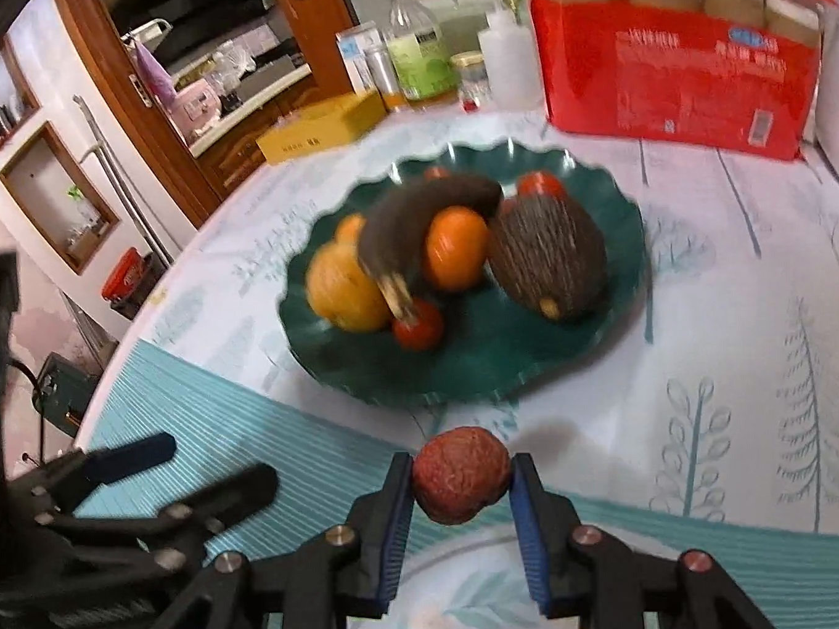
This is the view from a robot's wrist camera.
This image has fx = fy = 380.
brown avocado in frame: yes
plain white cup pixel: no plain white cup in this image
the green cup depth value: no green cup in this image
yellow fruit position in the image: (x=342, y=292)
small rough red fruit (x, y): (x=462, y=482)
